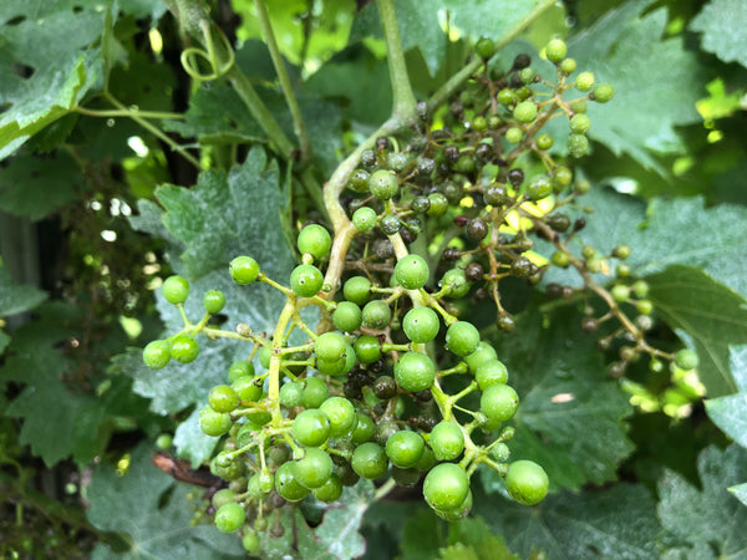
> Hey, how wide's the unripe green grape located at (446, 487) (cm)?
Approx. 1.1 cm
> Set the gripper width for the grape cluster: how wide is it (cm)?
Approx. 9.0 cm
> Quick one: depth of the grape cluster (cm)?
Approx. 22.7 cm
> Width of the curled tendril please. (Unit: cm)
Approx. 1.7 cm
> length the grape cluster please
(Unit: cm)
Approx. 14.9 cm
